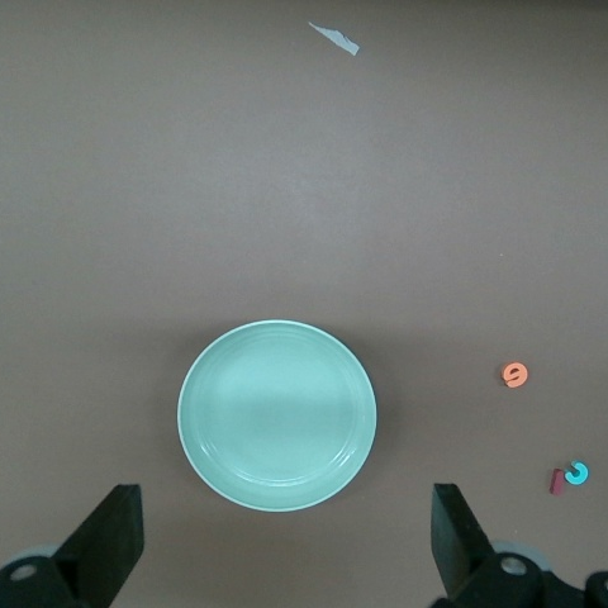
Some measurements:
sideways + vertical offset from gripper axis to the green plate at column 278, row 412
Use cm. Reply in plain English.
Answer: To line the gripper up with the green plate at column 278, row 412 in its own frame, it should move 3.3 cm left and 7.5 cm down.
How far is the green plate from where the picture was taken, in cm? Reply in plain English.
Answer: The camera is separated from the green plate by 51.2 cm.
